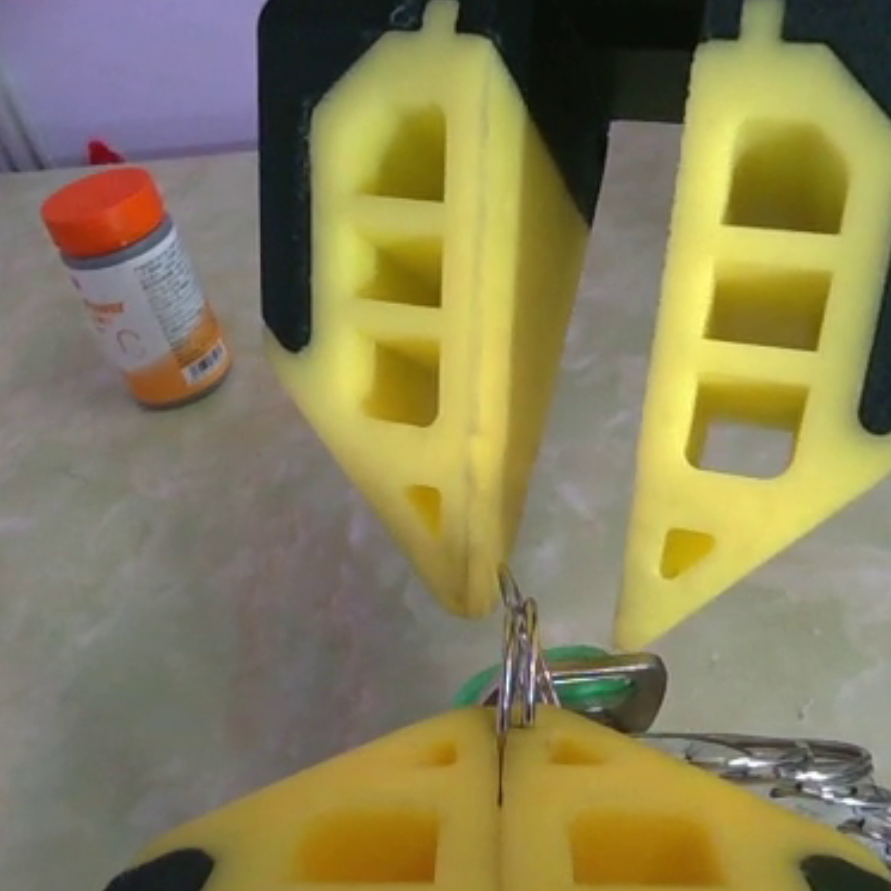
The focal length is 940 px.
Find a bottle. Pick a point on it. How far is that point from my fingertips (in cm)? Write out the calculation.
Where the fingertips would meet: pixel (500, 696), depth ≈ 9.5 cm
Bottle: pixel (111, 225), depth ≈ 41.3 cm
Ahead = object depth − fingertip depth = 41.3 − 9.5 = 31.8 cm
Right of the fingertips ≈ -16.8 cm
Down from the fingertips ≈ -10.8 cm
Straight-line distance = √(ahead² + right² + down²) = √(31.8² + (-16.8)² + (-10.8)²) = 37.6 cm
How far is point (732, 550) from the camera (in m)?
0.094
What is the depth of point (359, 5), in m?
0.095
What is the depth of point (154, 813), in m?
0.297
